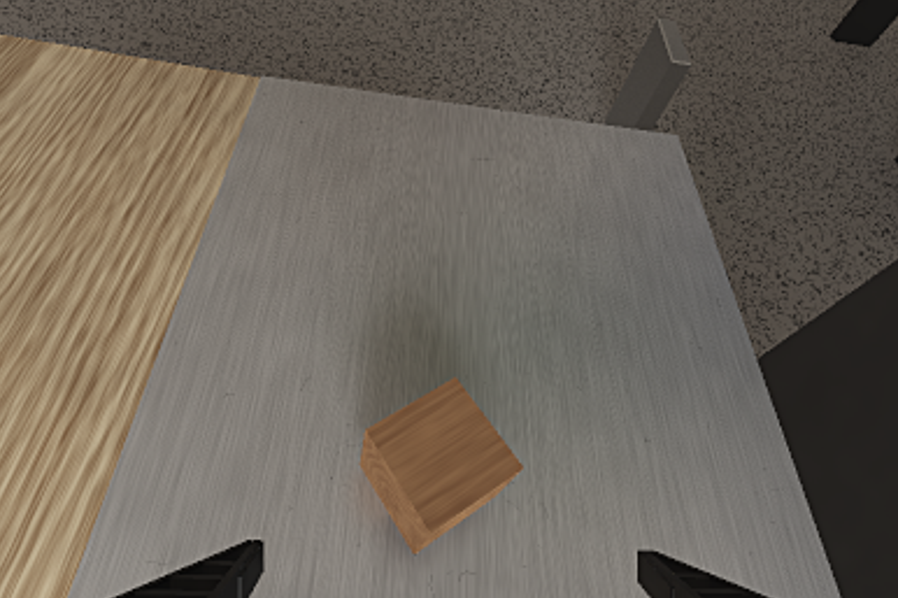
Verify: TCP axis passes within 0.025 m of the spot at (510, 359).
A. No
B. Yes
A.
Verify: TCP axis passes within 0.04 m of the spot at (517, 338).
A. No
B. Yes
A.
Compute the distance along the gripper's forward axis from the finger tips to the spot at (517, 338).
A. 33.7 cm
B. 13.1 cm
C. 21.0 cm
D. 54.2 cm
C.
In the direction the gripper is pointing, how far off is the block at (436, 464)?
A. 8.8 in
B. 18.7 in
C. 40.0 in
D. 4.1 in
D.
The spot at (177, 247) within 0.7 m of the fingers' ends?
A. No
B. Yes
B.
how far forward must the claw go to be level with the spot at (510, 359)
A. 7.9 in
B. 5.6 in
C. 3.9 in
A.
